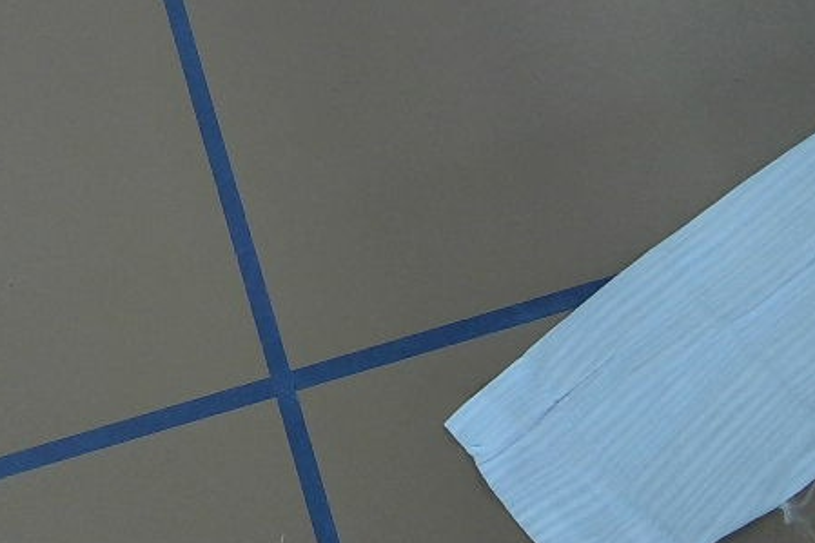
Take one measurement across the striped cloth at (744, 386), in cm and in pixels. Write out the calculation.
True size ≈ 12.1 cm
Opposite edges: (648, 254), (812, 479)
Apparent size = √((812 - 648)² + (479 - 254)²) = 278 px
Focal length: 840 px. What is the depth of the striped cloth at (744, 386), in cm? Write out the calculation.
Distance from the camera = focal length · true size / apparent size = 840 · 12.1 / 278 = 36.6 cm
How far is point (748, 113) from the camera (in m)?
0.412
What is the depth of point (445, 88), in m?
0.425
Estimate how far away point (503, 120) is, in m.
0.420
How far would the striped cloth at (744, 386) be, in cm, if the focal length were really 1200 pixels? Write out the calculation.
Distance from the camera = focal length · true size / apparent size = 1200 · 12.1 / 278 = 52.2 cm
